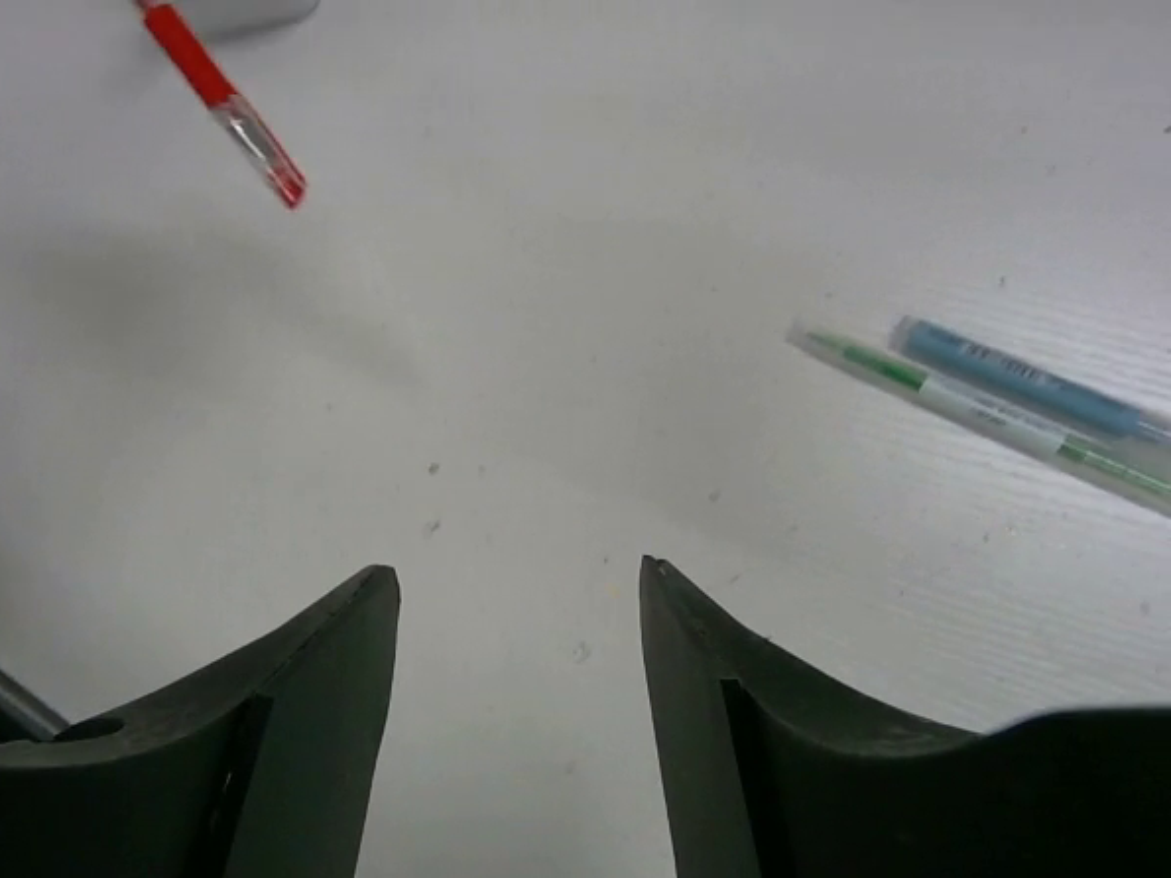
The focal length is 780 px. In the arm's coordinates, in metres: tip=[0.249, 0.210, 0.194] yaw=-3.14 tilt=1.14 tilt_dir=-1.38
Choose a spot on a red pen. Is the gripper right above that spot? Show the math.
Red pen: pixel (168, 34)
Going straight down, the gripper lands at: (701, 617)
Offset right in the picture ≈ -0.108 m
Offset up in the picture ≈ 0.161 m
Picture right, in the arm's axes = (cos(yaw), sin(yaw)) = (cos(-3.14), sin(-3.14)) = (-1.000, -0.002)
Picture up, in the arm's axes = (-sin(yaw), cos(yaw)) = (0.002, -1.000)
Move = offset right · picture right + offset up · picture up = -0.108 · (-1.000, -0.002) + 0.161 · (0.002, -1.000) = (0.108, -0.161) m
Target = tip + move = (0.249, 0.210) + (0.108, -0.161) = (0.357, 0.049) m
Length of the move = √(0.108² + (-0.161)²) = 0.194 m
Lined up (within 0.02 m)? 0.194 ≥ 0.02, so no
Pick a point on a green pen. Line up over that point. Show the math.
Green pen: pixel (1002, 422)
Going straight down, the gripper lands at: (701, 617)
Offset right in the picture ≈ 0.111 m
Offset up in the picture ≈ 0.065 m
Picture right, in the arm's axes = (cos(yaw), sin(yaw)) = (cos(-3.14), sin(-3.14)) = (-1.000, -0.002)
Picture up, in the arm's axes = (-sin(yaw), cos(yaw)) = (0.002, -1.000)
Move = offset right · picture right + offset up · picture up = 0.111 · (-1.000, -0.002) + 0.065 · (0.002, -1.000) = (-0.111, -0.065) m
Target = tip + move = (0.249, 0.210) + (-0.111, -0.065) = (0.138, 0.145) m
Length of the move = √((-0.111)² + (-0.065)²) = 0.129 m
Lined up already (within 0.02 m)? 0.129 ≥ 0.02, so no
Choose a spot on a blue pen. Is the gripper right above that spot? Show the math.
Blue pen: pixel (927, 343)
Going straight down, the gripper lands at: (701, 617)
Offset right in the picture ≈ 0.090 m
Offset up in the picture ≈ 0.095 m
Picture right, in the arm's axes = (cos(yaw), sin(yaw)) = (cos(-3.14), sin(-3.14)) = (-1.000, -0.002)
Picture up, in the arm's axes = (-sin(yaw), cos(yaw)) = (0.002, -1.000)
Move = offset right · picture right + offset up · picture up = 0.090 · (-1.000, -0.002) + 0.095 · (0.002, -1.000) = (-0.090, -0.095) m
Target = tip + move = (0.249, 0.210) + (-0.090, -0.095) = (0.159, 0.115) m
Length of the move = √((-0.090)² + (-0.095)²) = 0.131 m
Lined up (within 0.02 m)? 0.131 ≥ 0.02, so no
